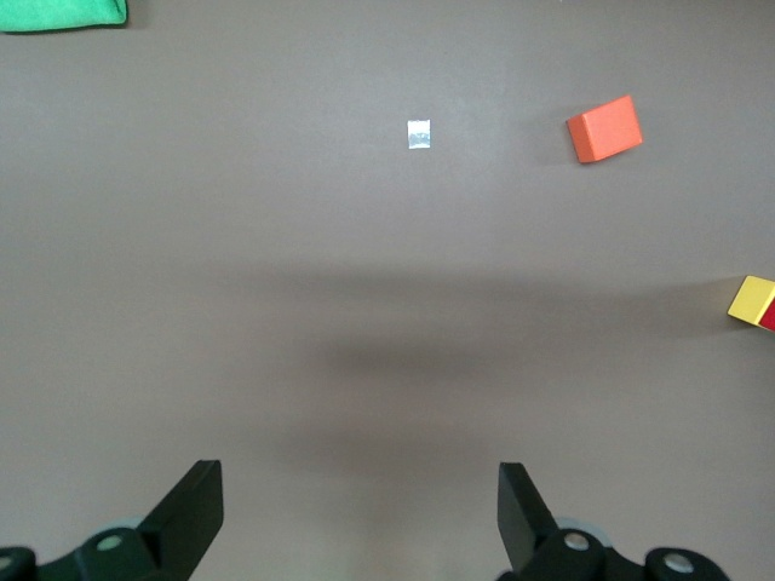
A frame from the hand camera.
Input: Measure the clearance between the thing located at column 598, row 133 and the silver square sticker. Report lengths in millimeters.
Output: 144 millimetres
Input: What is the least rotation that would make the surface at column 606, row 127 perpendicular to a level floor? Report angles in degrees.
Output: 88 deg
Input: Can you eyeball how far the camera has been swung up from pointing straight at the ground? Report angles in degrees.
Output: 13 deg
